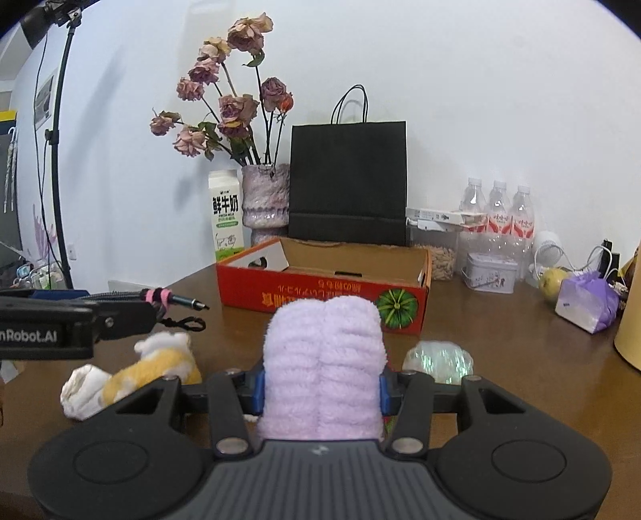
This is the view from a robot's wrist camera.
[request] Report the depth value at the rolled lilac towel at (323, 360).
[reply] approx. 0.105 m
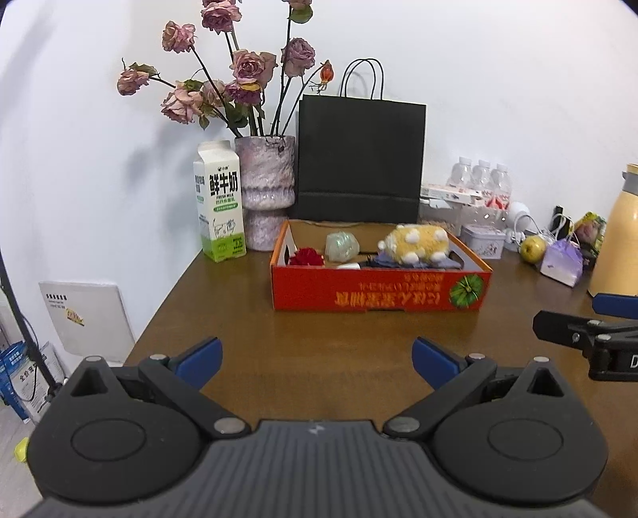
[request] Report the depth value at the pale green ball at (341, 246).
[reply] approx. 0.549 m
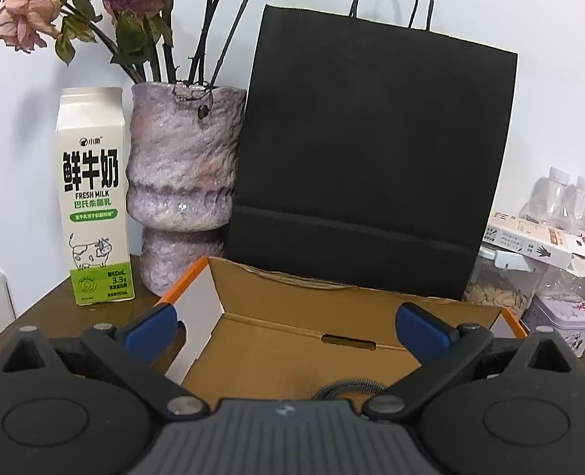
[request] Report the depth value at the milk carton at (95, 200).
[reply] approx. 0.301 m
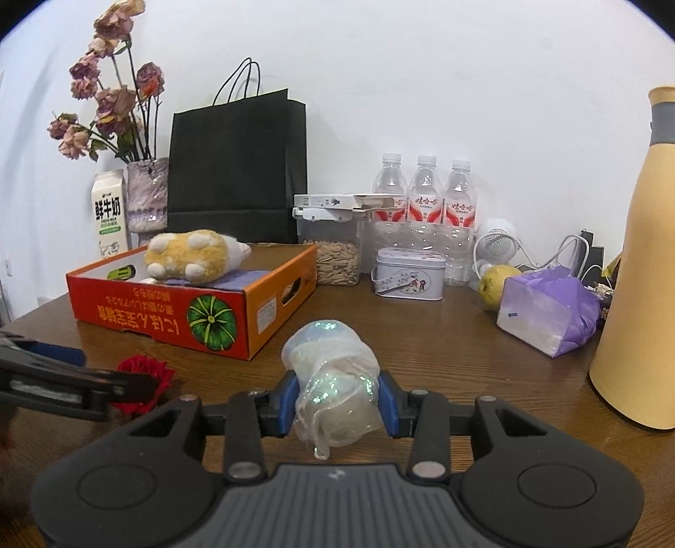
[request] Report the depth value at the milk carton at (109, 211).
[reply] approx. 0.492 m
